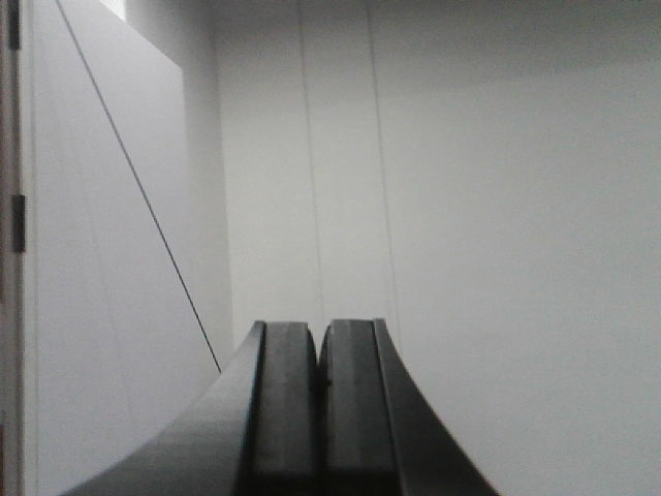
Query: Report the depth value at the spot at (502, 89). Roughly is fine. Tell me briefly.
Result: It's 2.0 metres away.
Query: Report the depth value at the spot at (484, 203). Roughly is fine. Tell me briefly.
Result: It's 2.0 metres away.
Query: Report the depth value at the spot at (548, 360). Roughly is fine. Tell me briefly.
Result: It's 2.1 metres away.
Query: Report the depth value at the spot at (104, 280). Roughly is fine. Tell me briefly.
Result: It's 1.1 metres away.
